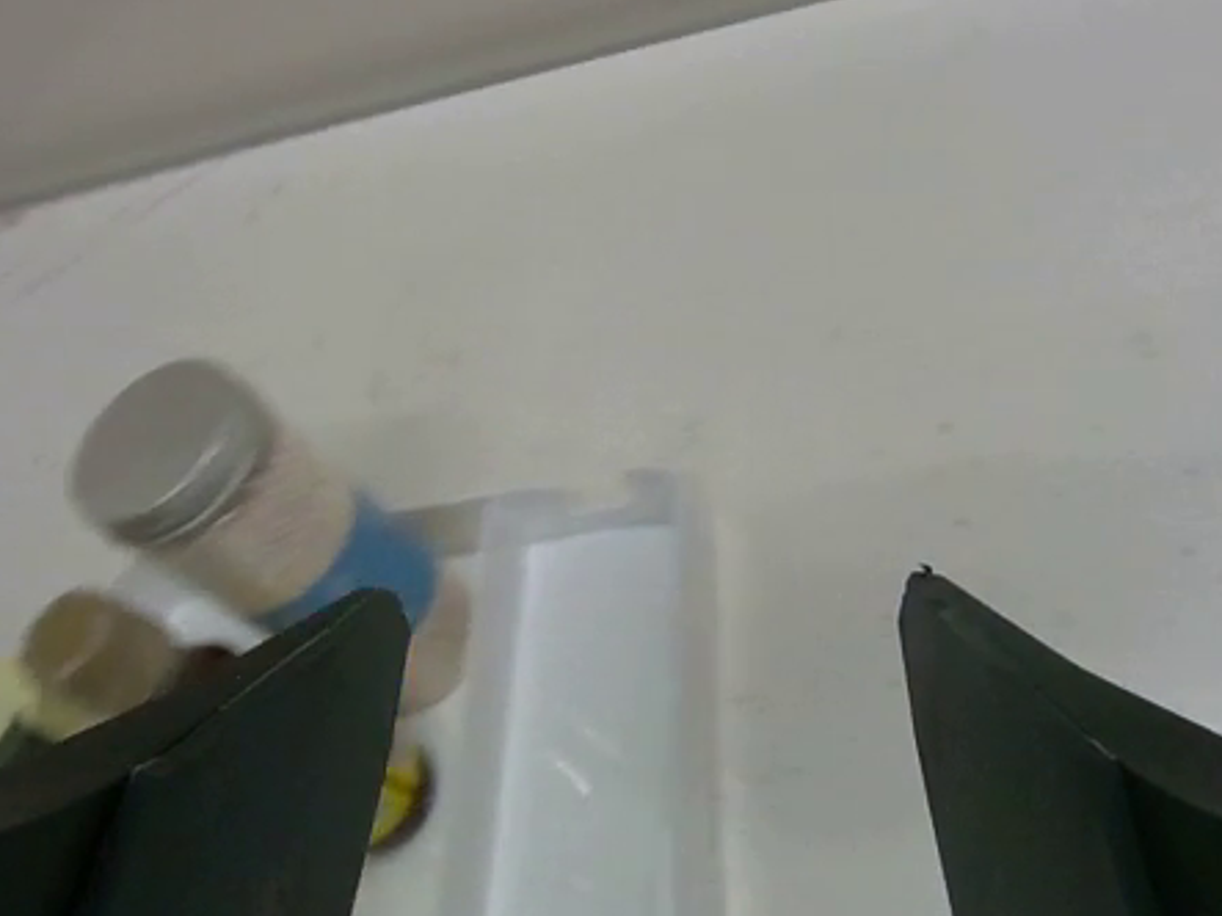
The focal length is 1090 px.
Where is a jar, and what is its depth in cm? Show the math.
Location: (188, 473)
Endpoints: (198, 584), (316, 456)
Apparent size = √((316 - 198)² + (584 - 456)²) = 174 px
Real size ≈ 5.2 cm
Distance from the camera = focal length · real size / apparent size = 1090 · 5.2 / 174 = 32.6 cm
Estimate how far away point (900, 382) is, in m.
0.418
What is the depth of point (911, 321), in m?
0.431
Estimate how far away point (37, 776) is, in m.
0.085
